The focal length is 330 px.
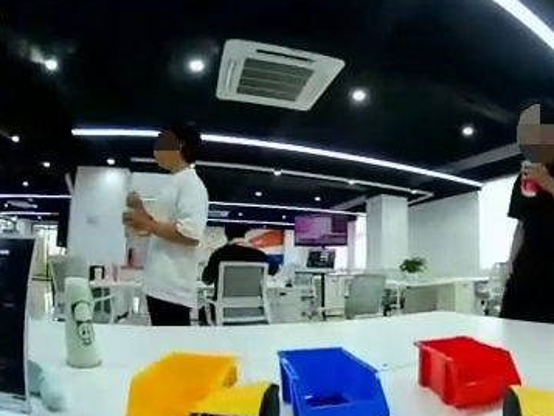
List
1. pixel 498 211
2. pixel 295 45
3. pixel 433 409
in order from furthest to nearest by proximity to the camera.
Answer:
pixel 498 211
pixel 295 45
pixel 433 409

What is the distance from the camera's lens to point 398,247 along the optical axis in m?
5.39

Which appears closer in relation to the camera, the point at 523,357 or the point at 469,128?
the point at 523,357

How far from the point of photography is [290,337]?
924 mm

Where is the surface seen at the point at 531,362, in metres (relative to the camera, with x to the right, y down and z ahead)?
(0.502, 0.320, 0.463)

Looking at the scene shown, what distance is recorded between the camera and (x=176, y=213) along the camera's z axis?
5.106 feet

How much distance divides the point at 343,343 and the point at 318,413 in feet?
1.71

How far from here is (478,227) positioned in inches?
180.43

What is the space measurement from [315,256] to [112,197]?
3.34 metres

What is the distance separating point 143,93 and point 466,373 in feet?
12.25

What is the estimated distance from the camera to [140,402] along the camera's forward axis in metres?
0.31

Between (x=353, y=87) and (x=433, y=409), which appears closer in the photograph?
(x=433, y=409)

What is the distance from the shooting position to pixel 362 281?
2954 mm

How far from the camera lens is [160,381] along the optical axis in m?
0.37

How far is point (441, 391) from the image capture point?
15.40 inches

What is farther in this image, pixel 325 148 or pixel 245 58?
pixel 325 148

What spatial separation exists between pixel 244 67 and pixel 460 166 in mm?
3886

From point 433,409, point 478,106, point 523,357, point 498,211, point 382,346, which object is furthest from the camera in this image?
point 498,211

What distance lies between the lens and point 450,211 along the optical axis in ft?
16.85

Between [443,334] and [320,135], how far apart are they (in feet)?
12.20

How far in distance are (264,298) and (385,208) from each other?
11.260 ft

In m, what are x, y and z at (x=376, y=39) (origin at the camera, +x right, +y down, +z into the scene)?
(0.729, -1.438, 2.416)

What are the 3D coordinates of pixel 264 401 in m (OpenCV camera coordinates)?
(-0.008, 0.061, 0.093)
